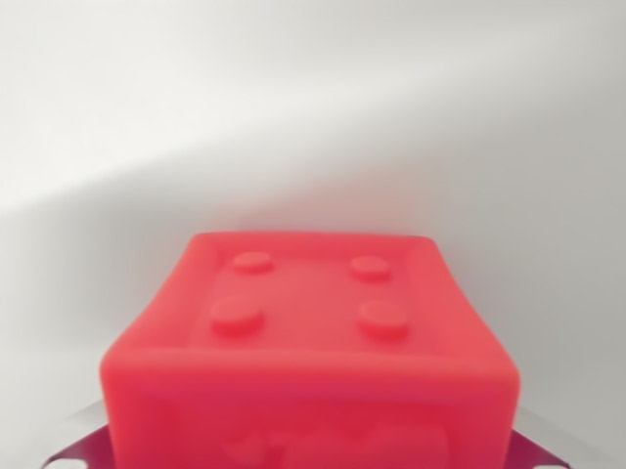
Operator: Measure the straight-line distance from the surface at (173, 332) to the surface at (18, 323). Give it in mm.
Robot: 70mm
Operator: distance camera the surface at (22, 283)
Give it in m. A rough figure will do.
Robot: 0.12m
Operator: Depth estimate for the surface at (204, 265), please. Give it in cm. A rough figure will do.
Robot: 9cm
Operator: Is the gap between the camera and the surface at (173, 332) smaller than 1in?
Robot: no
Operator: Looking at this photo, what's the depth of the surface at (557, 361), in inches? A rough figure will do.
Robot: 5in
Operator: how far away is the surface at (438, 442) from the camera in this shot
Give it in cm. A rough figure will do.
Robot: 7cm
